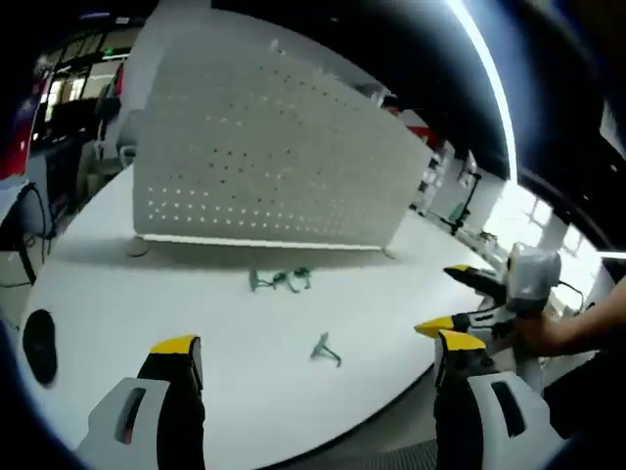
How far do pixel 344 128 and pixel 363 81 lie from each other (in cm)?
326.6

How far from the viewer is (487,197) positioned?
12.803 feet

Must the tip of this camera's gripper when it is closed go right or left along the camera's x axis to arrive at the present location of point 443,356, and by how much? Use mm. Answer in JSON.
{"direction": "right", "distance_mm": 64}

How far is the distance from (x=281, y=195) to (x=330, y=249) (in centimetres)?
21.0

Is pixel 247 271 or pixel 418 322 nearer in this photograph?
pixel 247 271

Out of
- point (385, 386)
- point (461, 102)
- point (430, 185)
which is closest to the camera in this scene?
point (385, 386)

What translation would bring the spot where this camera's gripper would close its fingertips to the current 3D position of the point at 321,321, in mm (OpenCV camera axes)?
(11, 77, 184)

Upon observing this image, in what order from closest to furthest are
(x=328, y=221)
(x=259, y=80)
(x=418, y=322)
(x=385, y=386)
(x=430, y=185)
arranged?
1. (x=385, y=386)
2. (x=259, y=80)
3. (x=418, y=322)
4. (x=328, y=221)
5. (x=430, y=185)

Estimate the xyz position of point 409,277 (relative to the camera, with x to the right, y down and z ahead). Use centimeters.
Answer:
(27.3, 11.0, 56.0)

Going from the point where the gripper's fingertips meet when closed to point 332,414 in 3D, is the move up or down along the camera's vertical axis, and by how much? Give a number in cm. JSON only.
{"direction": "down", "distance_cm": 14.7}

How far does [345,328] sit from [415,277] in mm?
368

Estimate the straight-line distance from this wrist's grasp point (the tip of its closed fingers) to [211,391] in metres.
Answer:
0.152

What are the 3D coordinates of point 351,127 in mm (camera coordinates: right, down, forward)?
(73, -232, 383)

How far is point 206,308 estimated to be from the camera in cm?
24.7

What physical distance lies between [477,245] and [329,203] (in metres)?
3.342

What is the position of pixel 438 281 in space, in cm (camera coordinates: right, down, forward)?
(41.9, 14.2, 61.5)

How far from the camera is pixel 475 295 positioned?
63.3cm

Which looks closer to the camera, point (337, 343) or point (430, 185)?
point (337, 343)

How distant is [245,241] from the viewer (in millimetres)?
428

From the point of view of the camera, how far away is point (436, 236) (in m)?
1.330

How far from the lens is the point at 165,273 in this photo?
261mm

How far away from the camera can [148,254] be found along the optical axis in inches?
10.79

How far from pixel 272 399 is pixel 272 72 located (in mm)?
453

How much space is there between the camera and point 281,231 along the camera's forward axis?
447 millimetres

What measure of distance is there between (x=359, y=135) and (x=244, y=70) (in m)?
0.270

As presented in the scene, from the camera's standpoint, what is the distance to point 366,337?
30.6cm

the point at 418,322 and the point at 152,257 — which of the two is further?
the point at 418,322
